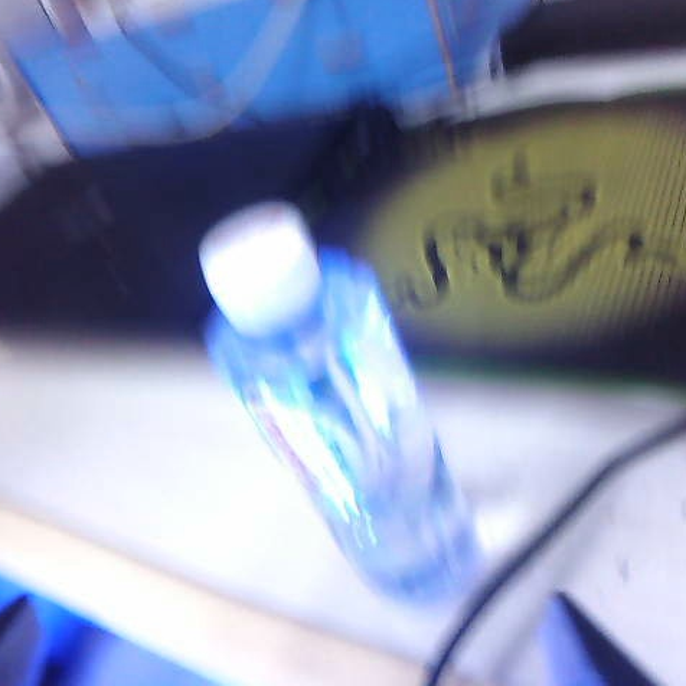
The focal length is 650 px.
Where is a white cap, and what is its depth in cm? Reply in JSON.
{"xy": [257, 257], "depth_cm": 17.8}
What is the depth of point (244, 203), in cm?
42.8
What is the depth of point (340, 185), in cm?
44.7
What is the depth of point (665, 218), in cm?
30.6
